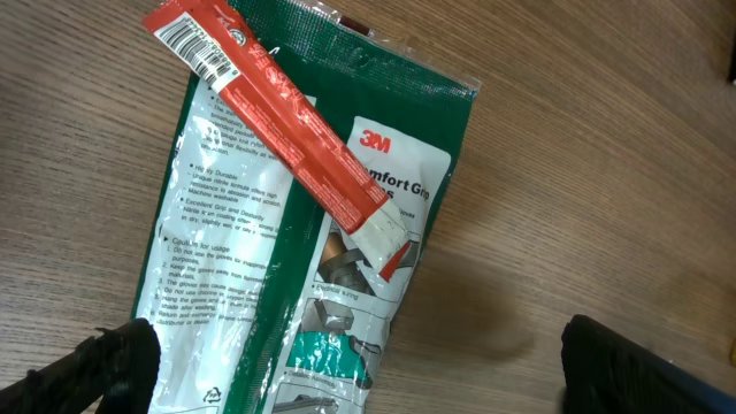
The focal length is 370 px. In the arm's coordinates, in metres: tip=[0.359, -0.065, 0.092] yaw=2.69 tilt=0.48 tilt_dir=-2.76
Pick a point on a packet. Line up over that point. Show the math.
Packet: pixel (267, 303)
Going straight down, the gripper lands at: (303, 257)
Gap right in the picture ≈ -0.017 m
Gap up in the picture ≈ -0.022 m
Picture right, in the arm's axes = (cos(yaw), sin(yaw)) = (cos(2.69), sin(2.69)) = (-0.900, 0.436)
Picture up, in the arm's axes = (-sin(yaw), cos(yaw)) = (-0.436, -0.900)
Move = gap right × picture right + gap up × picture up = -0.017 × (-0.900, 0.436) + (-0.022) × (-0.436, -0.900) = (0.025, 0.012) m
Goal = tip + move = (0.359, -0.065) + (0.025, 0.012) = (0.384, -0.053) m
Distance to move = √(0.025² + 0.012²) = 0.028 m
Lined up before the move (within 0.02 m)? 0.028 ≥ 0.02, so no
